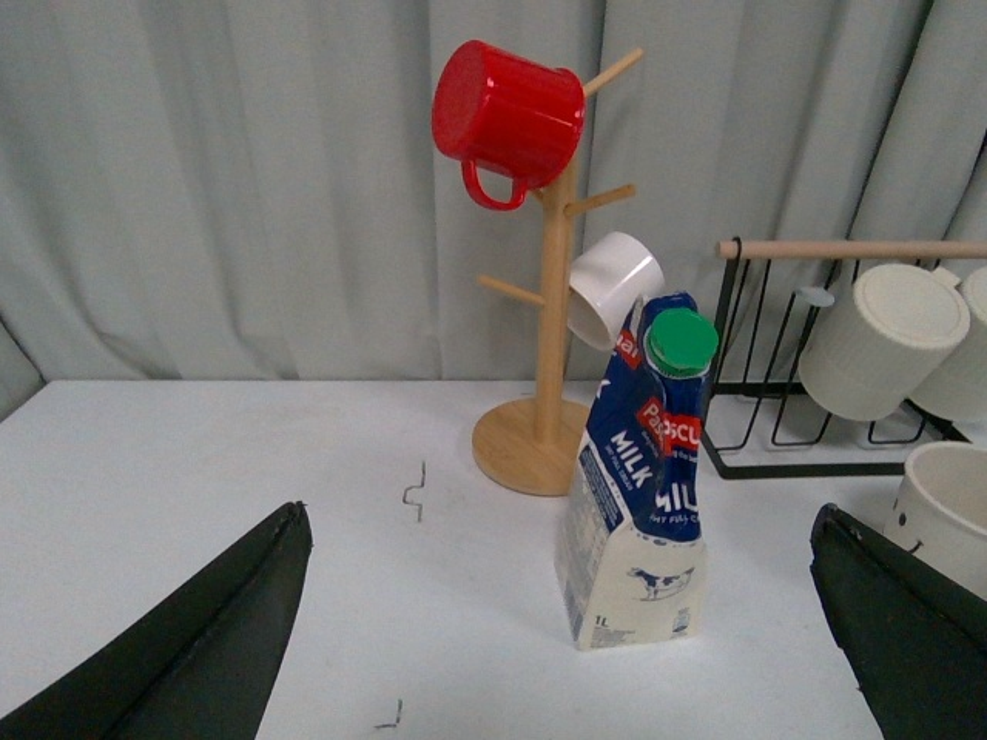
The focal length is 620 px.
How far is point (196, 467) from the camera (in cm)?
50.7
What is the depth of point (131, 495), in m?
0.479
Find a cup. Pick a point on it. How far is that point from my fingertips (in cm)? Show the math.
Where the fingertips would meet: at (547, 509), depth ≈ 10.2 cm
Cup: at (509, 114), depth ≈ 34.5 cm
Ahead = object depth - fingertip depth = 34.5 - 10.2 = 24.3 cm
Right of the fingertips ≈ 0.0 cm
Down from the fingertips ≈ -17.0 cm
Distance = √(ahead² + right² + down²) = √(24.3² + 0.0² + (-17.0)²) = 29.7 cm
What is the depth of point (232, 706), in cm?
7.7
